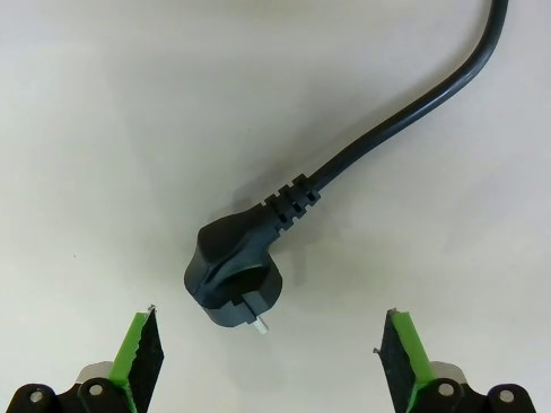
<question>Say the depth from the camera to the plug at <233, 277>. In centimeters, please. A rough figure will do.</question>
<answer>Roughly 16 centimeters</answer>
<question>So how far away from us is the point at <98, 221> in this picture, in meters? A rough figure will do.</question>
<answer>Roughly 0.19 meters</answer>
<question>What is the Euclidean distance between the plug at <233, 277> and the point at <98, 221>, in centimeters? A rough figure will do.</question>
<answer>Roughly 8 centimeters</answer>
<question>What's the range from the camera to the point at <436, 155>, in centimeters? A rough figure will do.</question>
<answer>Roughly 16 centimeters</answer>
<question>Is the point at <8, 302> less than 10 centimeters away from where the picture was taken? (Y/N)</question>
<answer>N</answer>
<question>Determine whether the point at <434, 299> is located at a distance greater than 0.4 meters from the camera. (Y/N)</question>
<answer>N</answer>
